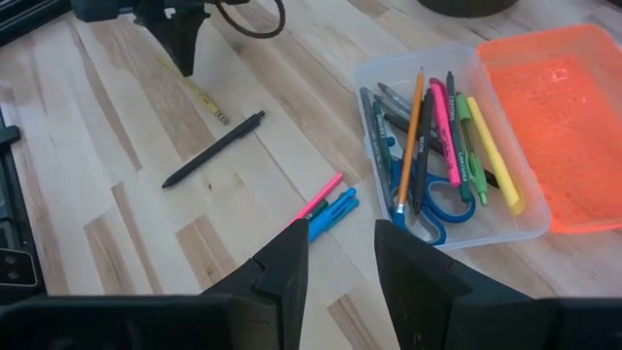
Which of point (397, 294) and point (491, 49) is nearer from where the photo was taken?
point (397, 294)

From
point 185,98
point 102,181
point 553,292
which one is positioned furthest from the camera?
point 185,98

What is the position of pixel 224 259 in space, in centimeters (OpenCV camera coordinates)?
(-8.8, 8.2, 31.5)

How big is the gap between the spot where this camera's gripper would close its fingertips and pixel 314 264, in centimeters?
20.3

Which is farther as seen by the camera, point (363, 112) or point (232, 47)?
point (232, 47)

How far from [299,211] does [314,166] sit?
0.176 ft

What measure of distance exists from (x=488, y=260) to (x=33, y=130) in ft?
1.877

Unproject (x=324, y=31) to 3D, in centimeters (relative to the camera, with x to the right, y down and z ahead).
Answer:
(1.7, -19.8, 43.0)

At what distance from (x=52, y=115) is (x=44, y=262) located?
213mm

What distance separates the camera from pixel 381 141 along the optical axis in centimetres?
33.0

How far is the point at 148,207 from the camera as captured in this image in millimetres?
351

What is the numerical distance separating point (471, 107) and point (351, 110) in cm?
12.8

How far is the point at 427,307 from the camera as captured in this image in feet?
0.223

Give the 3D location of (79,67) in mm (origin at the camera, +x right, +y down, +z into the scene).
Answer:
(-348, -164, 468)

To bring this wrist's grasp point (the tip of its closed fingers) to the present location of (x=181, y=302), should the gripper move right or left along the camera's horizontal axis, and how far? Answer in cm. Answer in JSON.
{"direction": "left", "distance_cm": 2.5}

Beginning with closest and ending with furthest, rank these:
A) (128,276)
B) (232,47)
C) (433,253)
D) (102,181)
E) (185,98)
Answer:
(433,253) → (128,276) → (102,181) → (185,98) → (232,47)

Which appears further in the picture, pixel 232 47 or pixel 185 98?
pixel 232 47

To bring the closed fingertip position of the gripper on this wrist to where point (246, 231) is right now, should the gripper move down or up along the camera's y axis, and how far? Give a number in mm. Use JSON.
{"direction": "down", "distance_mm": 38}

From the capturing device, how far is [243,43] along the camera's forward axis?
1.449 feet

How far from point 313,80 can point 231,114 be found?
110 millimetres

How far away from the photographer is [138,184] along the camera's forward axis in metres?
0.366

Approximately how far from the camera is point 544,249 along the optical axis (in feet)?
0.919

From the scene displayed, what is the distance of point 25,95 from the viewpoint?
0.457 metres

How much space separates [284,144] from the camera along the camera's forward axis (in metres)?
0.362

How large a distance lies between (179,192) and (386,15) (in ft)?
1.156

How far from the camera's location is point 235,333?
0.036 m

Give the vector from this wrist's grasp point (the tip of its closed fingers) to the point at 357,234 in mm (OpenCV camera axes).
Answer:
(33, 37, 198)
